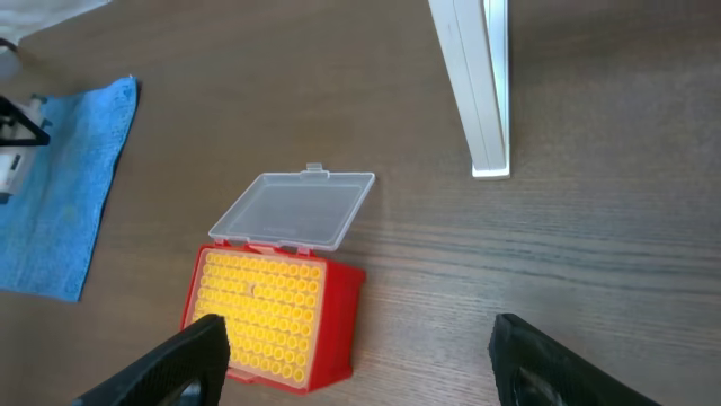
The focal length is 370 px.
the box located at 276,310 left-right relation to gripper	Left
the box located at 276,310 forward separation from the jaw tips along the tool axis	0.120 m
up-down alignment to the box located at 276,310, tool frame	0.108 m down
